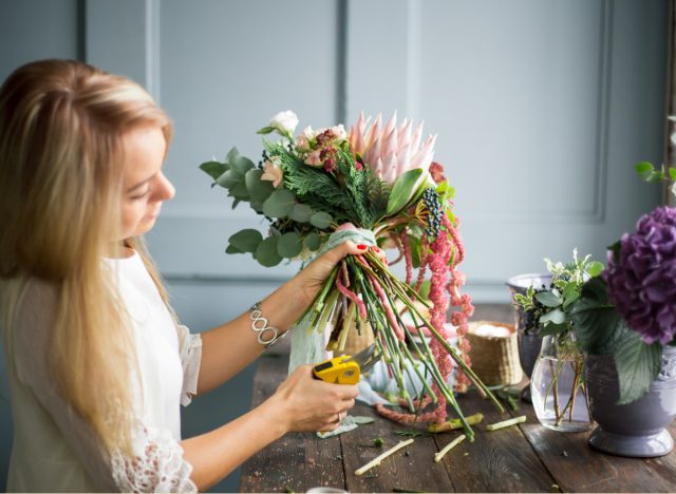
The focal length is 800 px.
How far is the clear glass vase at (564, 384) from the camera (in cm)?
137.1
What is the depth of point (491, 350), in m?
1.671
